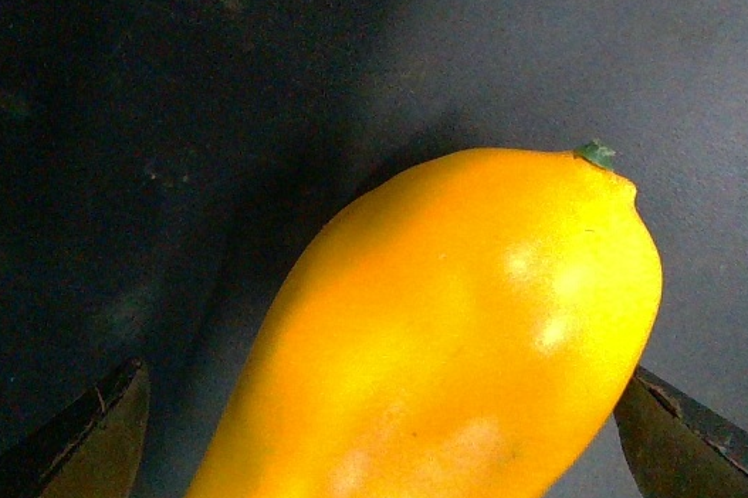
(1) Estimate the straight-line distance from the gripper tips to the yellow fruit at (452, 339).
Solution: 2.1 cm
